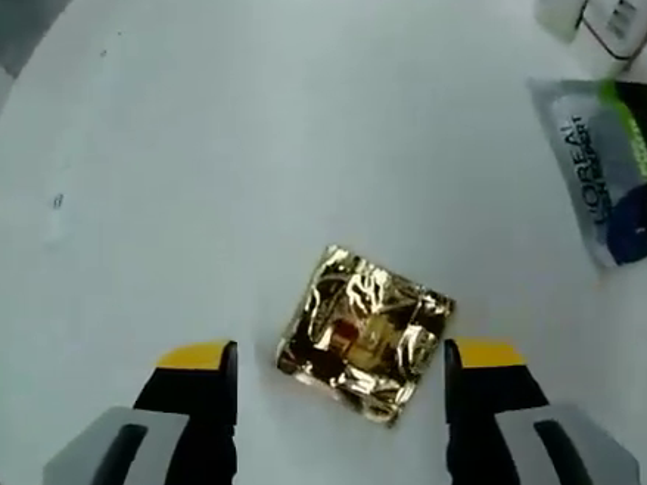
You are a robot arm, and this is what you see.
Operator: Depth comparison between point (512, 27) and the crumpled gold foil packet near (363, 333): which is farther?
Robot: Point (512, 27)
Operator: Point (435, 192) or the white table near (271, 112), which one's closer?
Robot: Point (435, 192)
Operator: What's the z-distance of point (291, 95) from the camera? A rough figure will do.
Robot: Approximately 17cm
